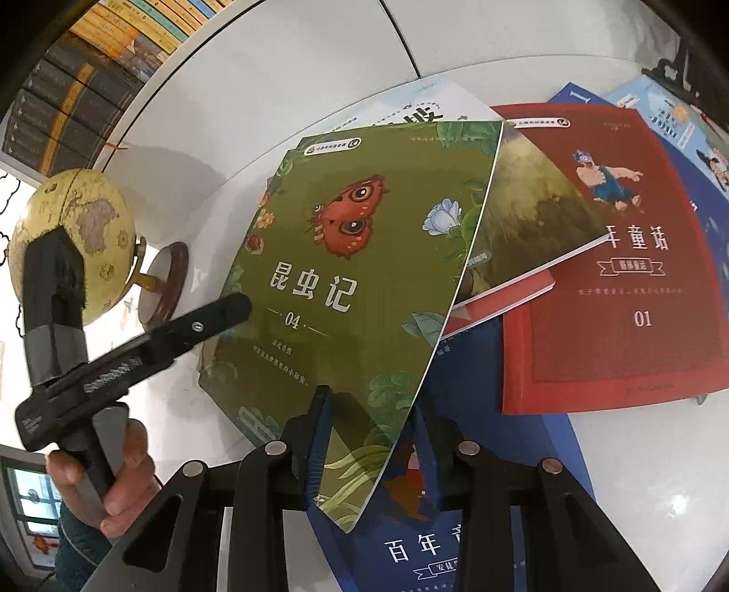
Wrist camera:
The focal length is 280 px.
the top green book seen at (365, 255) distance to camera: 0.135 m.
the spot at pixel (474, 523) camera depth: 0.047 m.
camera range to the spot at pixel (330, 406): 0.112 m.
range to the spot at pixel (409, 477): 0.131 m.
measured distance the spot at pixel (397, 293) to the top green book seen at (365, 255): 0.028 m.
camera depth of the spot at pixel (478, 113): 0.151 m.
lens-to-spot at pixel (326, 349) distance: 0.133 m.
lens-to-spot at pixel (374, 538) distance: 0.128 m.
